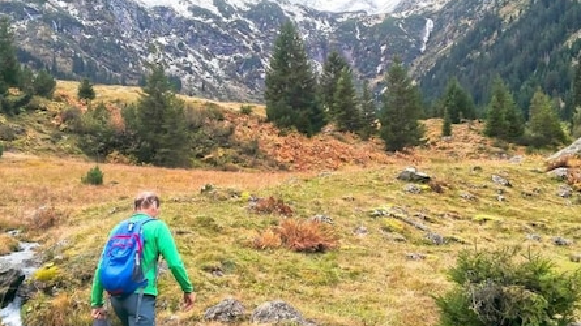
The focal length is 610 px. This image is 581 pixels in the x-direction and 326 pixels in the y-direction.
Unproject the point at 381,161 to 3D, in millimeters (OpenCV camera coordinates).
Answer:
(7189, -155, 48134)

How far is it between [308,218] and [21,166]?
2196 centimetres

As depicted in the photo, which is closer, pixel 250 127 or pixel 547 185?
pixel 547 185

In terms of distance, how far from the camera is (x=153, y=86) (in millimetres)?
45930

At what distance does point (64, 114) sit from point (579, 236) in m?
44.3

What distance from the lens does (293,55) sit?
60.0 meters

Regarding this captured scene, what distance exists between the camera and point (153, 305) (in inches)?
310

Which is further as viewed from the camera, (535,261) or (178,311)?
(178,311)

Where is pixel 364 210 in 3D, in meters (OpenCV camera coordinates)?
(2.89, 1.85, 23.79)

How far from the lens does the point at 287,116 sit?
187 ft

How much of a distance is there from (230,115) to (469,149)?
23.0 m

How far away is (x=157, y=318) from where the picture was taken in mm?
13245

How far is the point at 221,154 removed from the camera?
161 feet

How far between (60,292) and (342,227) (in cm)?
1007

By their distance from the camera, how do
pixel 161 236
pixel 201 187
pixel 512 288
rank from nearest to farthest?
pixel 161 236 → pixel 512 288 → pixel 201 187

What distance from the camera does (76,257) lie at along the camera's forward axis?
54.0 feet

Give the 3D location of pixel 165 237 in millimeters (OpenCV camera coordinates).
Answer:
(-1595, 955, 7794)

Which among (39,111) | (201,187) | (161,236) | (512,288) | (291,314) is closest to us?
(161,236)

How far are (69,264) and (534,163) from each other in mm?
30780

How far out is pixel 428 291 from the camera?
15962mm

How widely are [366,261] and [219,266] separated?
4705 mm

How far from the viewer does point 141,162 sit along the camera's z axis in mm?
45740

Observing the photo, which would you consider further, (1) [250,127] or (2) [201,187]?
(1) [250,127]
